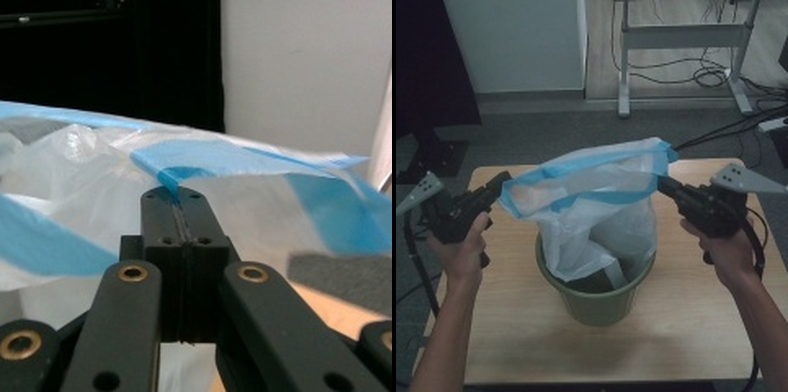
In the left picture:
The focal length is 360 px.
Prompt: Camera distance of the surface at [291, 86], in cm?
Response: 172.1 centimeters

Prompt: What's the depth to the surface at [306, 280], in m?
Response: 1.528 meters

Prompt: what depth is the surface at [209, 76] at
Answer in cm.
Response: 178.7 centimeters

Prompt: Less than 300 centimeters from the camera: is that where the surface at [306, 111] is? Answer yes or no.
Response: yes

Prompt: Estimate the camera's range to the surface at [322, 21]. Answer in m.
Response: 1.544 meters

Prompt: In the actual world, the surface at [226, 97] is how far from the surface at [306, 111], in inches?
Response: 16.4 inches

